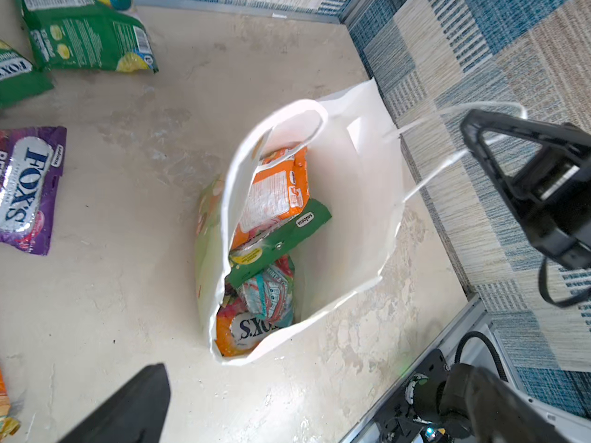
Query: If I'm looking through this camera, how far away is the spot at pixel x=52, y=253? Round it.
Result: 15 in
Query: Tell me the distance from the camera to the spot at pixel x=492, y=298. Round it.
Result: 28 in
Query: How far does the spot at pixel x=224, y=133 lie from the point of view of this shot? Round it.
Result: 20 in
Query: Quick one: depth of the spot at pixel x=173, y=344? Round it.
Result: 16 in
